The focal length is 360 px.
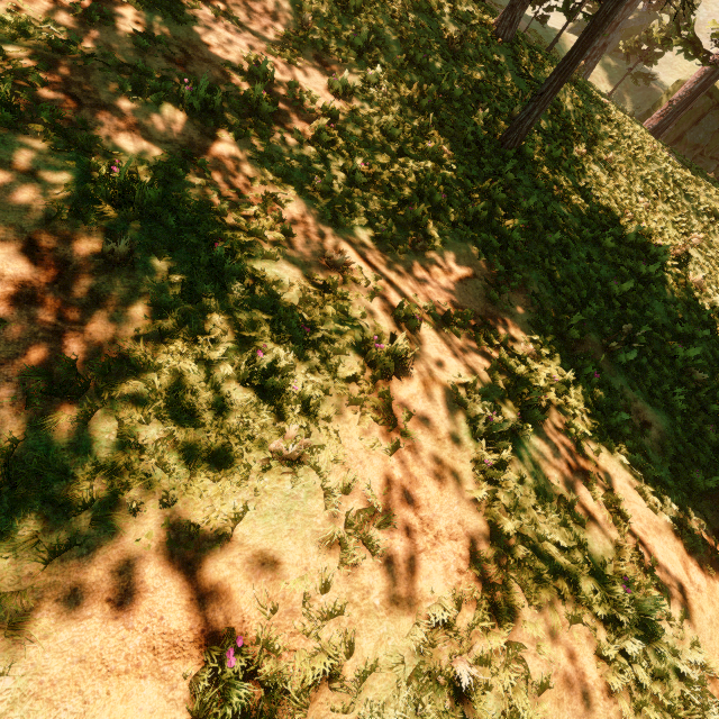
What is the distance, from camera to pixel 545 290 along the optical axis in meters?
8.48

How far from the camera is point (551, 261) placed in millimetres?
8844

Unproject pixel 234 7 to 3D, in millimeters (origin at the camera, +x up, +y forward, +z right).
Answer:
(8756, 8938, -3114)

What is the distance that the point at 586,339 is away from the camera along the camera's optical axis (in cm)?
830

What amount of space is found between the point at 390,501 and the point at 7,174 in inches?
228

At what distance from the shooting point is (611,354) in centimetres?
830

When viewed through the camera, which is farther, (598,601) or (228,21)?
(228,21)

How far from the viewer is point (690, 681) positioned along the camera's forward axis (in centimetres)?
413

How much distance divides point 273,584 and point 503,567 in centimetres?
247

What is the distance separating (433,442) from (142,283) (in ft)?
12.9

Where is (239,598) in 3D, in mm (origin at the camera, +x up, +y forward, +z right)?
(-1920, 2891, -962)

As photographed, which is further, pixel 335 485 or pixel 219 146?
pixel 219 146

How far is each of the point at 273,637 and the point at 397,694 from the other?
3.73 feet

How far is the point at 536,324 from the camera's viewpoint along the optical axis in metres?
7.71

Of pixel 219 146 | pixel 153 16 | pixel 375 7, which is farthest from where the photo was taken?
pixel 375 7

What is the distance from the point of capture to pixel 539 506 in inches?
182

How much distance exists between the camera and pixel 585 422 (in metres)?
6.28

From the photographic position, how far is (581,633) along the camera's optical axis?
12.9 feet

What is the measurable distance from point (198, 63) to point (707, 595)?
1273cm

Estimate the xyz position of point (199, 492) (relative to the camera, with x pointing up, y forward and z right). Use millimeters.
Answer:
(-1176, 3176, -1414)

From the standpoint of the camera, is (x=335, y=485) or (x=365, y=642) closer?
(x=365, y=642)

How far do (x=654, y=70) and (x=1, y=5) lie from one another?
4753cm

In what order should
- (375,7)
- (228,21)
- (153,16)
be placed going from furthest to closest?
(375,7), (228,21), (153,16)
